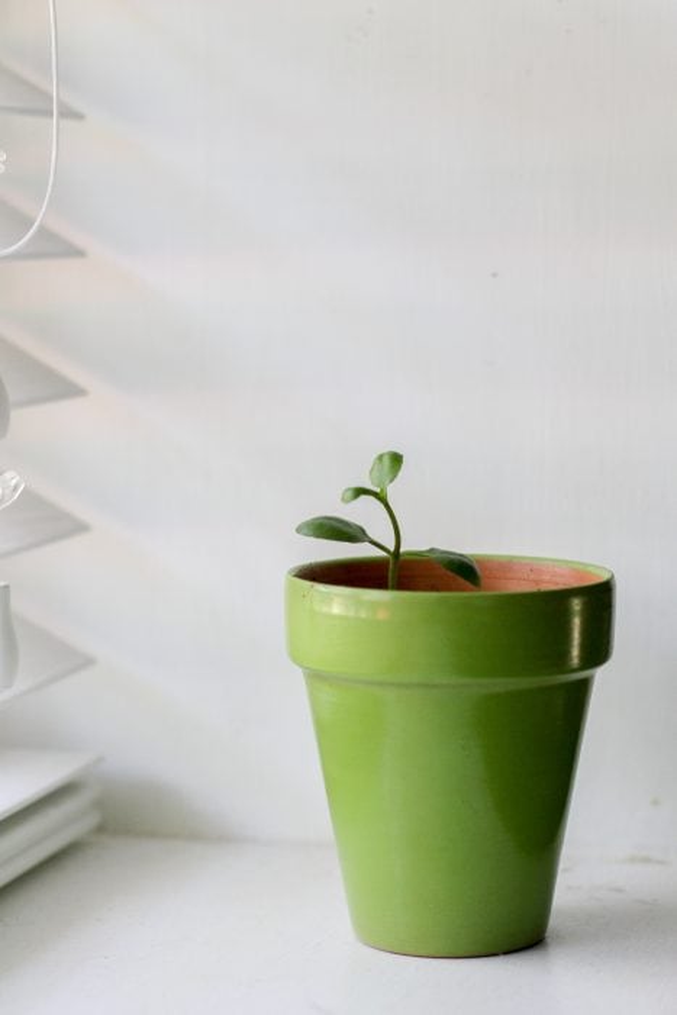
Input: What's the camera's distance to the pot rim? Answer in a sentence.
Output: The pot rim lies at roughly 72.4 cm from the camera.
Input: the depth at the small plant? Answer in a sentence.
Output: The distance between the camera and the small plant comes out to 75.6 cm.
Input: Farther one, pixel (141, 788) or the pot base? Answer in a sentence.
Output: Given pixel (141, 788) and the pot base, the farther one from the lens is pixel (141, 788).
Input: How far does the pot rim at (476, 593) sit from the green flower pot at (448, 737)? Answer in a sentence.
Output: The green flower pot at (448, 737) and the pot rim at (476, 593) are 4.6 cm apart.
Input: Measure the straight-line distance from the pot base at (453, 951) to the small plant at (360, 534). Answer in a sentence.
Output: distance from the pot base at (453, 951) to the small plant at (360, 534) is roughly 13.0 cm
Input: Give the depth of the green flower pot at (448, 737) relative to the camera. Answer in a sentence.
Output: The range from the camera to the green flower pot at (448, 737) is 73.8 cm.
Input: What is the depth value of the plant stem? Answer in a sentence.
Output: The distance between the camera and the plant stem comes out to 76.5 cm.
